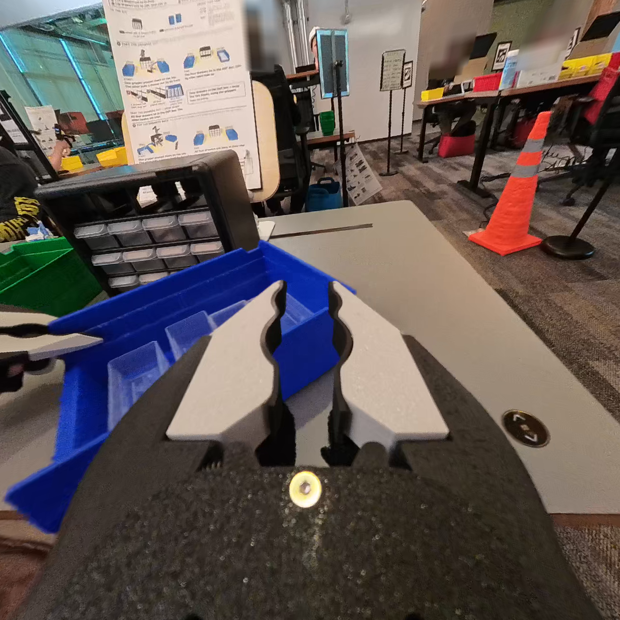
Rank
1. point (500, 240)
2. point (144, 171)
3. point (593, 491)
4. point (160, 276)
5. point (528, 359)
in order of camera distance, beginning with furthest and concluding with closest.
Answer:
point (500, 240) → point (160, 276) → point (144, 171) → point (528, 359) → point (593, 491)

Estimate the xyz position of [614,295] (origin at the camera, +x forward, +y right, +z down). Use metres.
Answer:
(1.216, 1.426, -0.067)

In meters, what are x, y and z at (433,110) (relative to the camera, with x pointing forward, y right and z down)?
(3.892, 1.843, -2.988)

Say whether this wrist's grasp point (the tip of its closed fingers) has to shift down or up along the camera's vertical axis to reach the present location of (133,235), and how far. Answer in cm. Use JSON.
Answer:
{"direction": "up", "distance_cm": 10.5}

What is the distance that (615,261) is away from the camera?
1.413 m

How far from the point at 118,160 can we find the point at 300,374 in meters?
3.280

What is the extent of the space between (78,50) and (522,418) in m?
7.888

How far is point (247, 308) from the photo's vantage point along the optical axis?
10.9 centimetres

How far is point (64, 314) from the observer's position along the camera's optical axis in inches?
18.91

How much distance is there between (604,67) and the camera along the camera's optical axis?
1727mm

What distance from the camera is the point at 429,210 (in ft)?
7.695

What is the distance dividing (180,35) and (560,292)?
5.735 ft

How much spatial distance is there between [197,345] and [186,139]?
0.650m

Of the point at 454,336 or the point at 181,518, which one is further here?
the point at 454,336

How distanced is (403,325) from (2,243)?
1354 millimetres

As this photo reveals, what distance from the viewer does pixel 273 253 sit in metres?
0.383

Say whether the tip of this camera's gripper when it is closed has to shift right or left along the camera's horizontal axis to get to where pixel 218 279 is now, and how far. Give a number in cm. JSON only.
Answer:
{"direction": "left", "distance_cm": 13.5}

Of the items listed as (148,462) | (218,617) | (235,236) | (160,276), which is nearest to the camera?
(218,617)

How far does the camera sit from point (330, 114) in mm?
2059

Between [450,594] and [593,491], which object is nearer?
[450,594]

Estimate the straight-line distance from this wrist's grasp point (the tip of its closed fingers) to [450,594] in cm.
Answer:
12.9

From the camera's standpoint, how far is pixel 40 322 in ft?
0.975

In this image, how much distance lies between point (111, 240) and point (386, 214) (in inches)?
24.11

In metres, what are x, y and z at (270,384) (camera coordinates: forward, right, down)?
(0.076, -0.011, 0.022)

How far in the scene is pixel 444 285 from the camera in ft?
1.370

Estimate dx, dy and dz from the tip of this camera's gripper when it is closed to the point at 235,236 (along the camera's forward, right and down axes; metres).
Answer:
(0.275, -0.121, -0.105)

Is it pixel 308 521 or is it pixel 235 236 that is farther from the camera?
pixel 235 236
